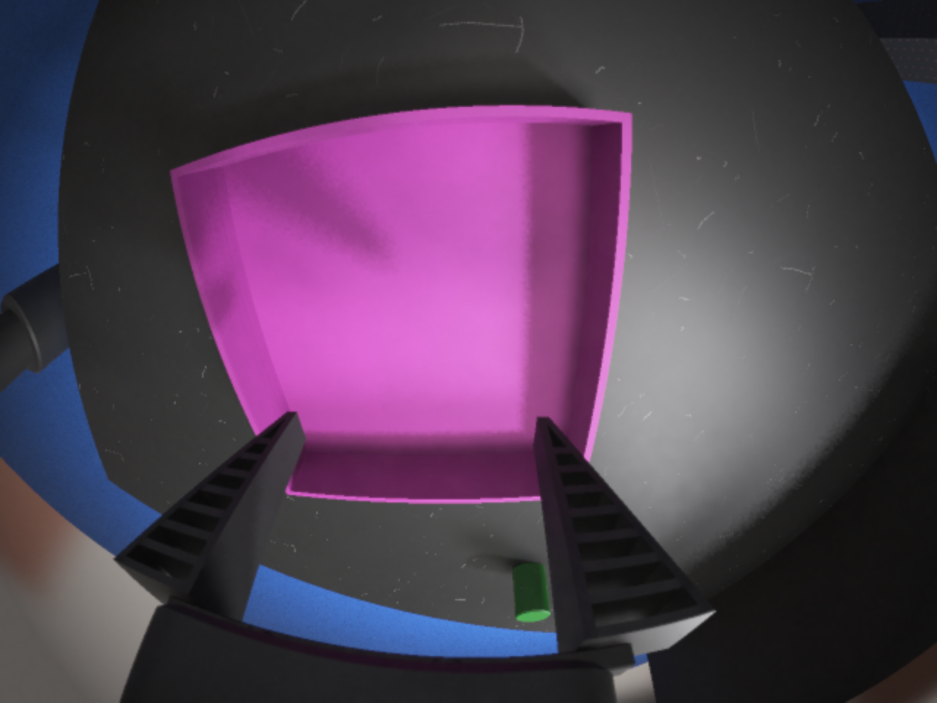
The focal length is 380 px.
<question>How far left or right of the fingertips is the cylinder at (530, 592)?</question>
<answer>Right by 0.075 metres</answer>
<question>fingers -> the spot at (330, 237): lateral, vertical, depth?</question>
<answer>Left by 0.047 metres, up by 0.052 metres and forward by 0.072 metres</answer>
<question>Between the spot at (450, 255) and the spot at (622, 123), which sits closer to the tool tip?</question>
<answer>The spot at (450, 255)</answer>
